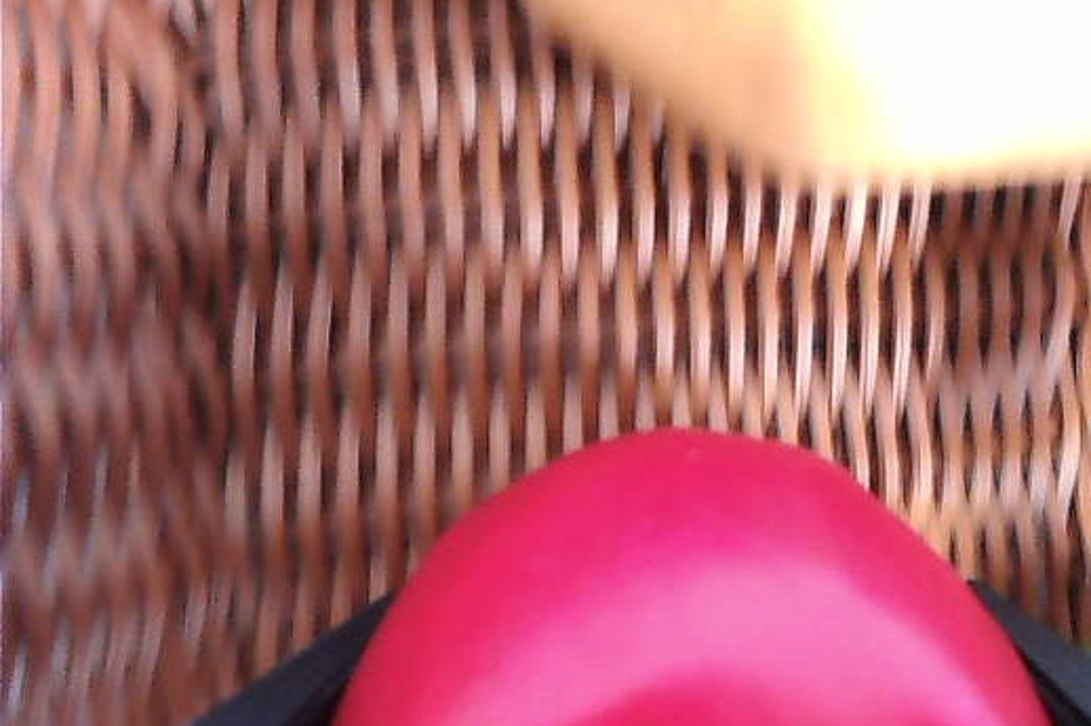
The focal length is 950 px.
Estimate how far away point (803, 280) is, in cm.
14.3
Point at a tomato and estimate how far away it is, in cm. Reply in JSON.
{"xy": [681, 659], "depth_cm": 7.2}
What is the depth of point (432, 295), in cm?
13.8
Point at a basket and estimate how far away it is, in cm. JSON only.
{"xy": [352, 253], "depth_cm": 13.6}
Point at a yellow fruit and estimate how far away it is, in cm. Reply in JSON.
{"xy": [934, 28], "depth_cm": 8.6}
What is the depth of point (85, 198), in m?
0.115
